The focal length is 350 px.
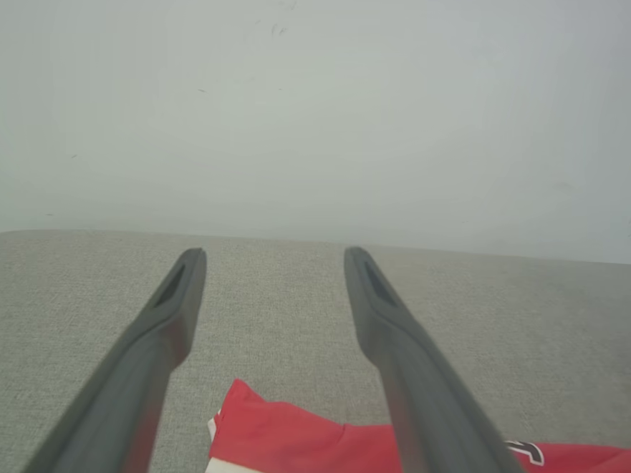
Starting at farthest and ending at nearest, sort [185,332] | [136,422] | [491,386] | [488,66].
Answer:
[488,66], [491,386], [185,332], [136,422]

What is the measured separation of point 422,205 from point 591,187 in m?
0.321

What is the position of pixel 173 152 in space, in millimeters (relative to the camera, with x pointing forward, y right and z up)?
(554, -232, 138)

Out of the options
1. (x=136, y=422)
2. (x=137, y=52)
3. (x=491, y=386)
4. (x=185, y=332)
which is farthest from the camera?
(x=137, y=52)

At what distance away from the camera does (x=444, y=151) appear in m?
0.603

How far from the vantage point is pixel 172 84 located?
504 millimetres

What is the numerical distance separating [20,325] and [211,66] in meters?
0.410

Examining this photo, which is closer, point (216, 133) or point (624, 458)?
point (624, 458)

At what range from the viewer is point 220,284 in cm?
36.4

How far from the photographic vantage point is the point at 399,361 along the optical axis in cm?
7.2

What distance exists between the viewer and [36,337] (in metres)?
0.267

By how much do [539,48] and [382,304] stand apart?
2.091ft

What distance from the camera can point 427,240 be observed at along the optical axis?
68.6cm

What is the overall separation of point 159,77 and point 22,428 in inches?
18.44

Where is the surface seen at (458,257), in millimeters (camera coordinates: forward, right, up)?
(493, 193, -29)

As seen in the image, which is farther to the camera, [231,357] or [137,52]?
[137,52]

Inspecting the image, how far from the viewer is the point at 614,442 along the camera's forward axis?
262mm

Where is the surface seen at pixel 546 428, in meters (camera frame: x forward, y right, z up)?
(0.266, 0.170, -0.143)

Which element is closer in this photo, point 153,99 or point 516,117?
point 153,99

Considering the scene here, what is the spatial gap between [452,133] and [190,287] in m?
0.595

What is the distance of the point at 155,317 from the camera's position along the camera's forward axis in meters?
0.073

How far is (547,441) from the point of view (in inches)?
10.13

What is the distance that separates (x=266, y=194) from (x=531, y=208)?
494 millimetres
